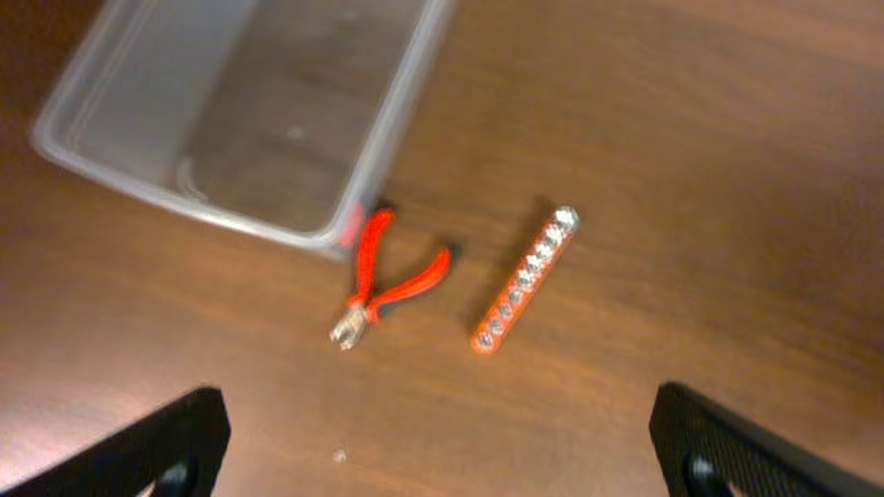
If this photo were printed on thin paper, held up to a light and viewed from the back, on which side would the container seen at <231, 102> be: right or left?
[1] left [2] right
-> [2] right
If you push the pliers seen at <369, 305> sideways from its left side, as seen from the camera, does it move toward the gripper or away from the gripper?
[1] toward the gripper [2] away from the gripper
-> [1] toward the gripper
